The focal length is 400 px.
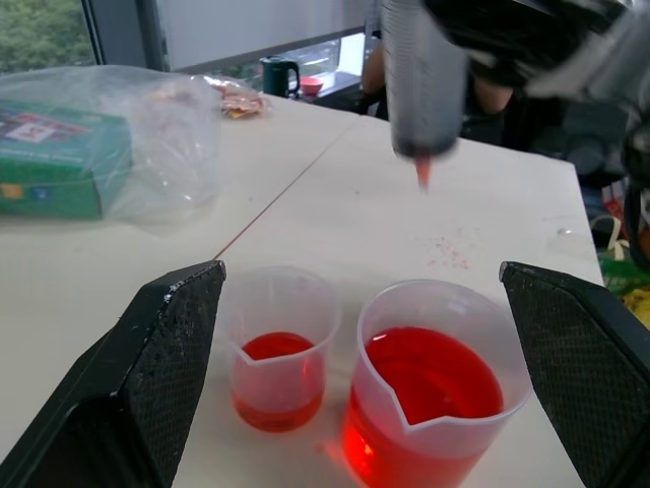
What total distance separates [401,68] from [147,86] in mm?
408

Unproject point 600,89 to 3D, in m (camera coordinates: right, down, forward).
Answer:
(0.166, -0.092, 0.237)

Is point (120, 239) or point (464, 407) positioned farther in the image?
point (120, 239)

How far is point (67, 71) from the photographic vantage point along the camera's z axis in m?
0.48

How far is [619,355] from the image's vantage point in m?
0.06

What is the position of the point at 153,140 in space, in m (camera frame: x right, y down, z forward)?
(-0.204, -0.125, 0.484)

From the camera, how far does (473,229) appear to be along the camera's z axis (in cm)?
47.6

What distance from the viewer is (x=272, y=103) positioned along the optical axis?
30.03 inches

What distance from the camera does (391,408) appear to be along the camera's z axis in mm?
183

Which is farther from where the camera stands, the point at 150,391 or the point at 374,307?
the point at 374,307

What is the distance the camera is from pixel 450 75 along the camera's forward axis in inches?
7.60

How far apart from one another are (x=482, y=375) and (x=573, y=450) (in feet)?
0.59

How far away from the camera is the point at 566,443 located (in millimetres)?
73

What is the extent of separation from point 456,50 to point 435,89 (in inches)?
0.77

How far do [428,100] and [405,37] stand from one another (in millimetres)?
33

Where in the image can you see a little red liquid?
[275,351]

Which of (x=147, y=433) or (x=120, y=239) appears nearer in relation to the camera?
(x=147, y=433)

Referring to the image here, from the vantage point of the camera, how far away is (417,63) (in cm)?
18.8
